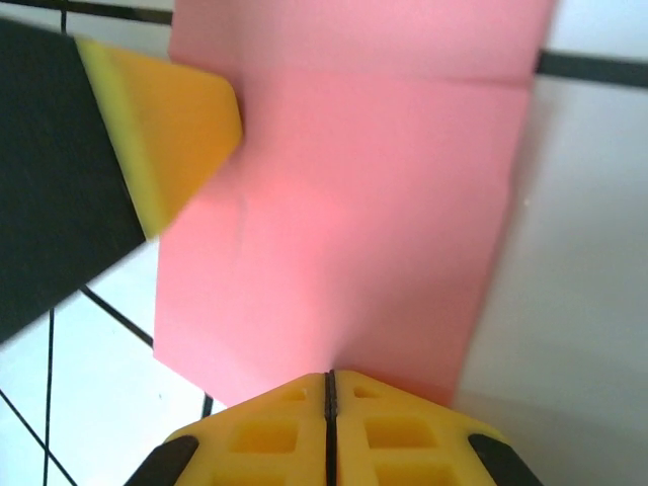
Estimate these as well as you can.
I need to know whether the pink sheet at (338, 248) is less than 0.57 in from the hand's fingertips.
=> no
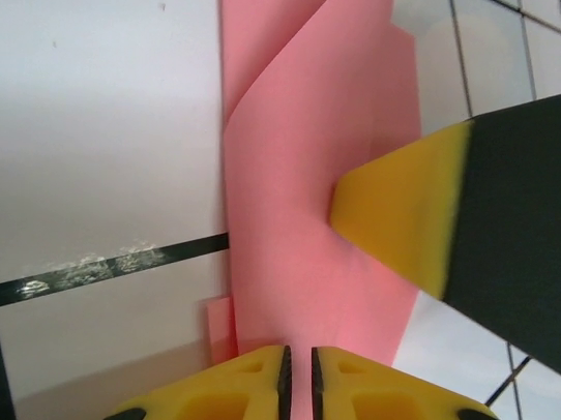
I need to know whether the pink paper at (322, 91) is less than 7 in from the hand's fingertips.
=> yes
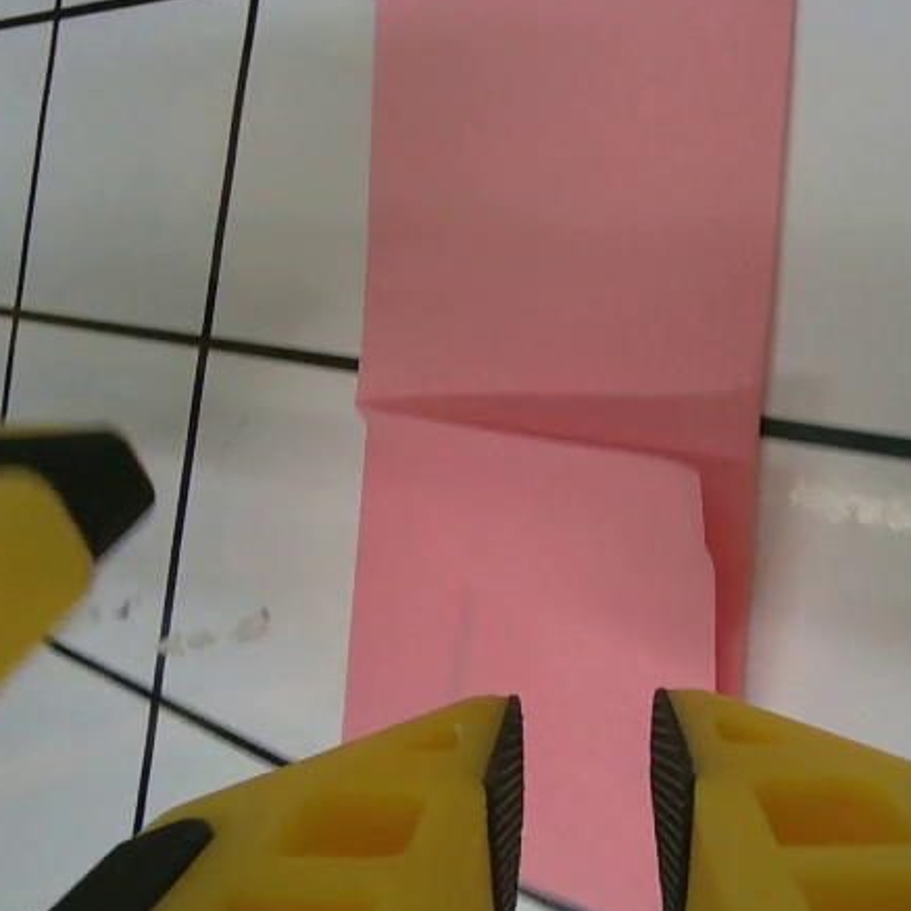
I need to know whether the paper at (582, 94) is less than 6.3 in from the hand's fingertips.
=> yes
